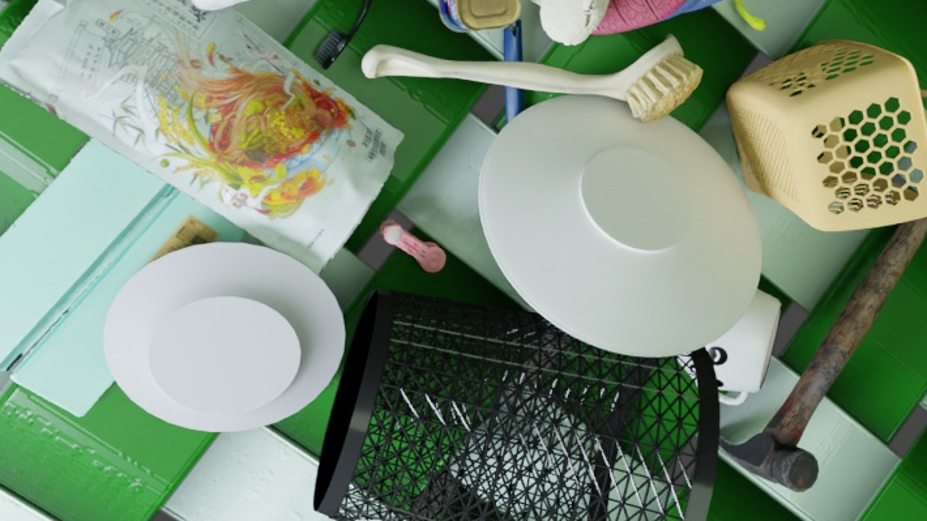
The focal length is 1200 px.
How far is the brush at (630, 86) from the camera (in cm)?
91.5
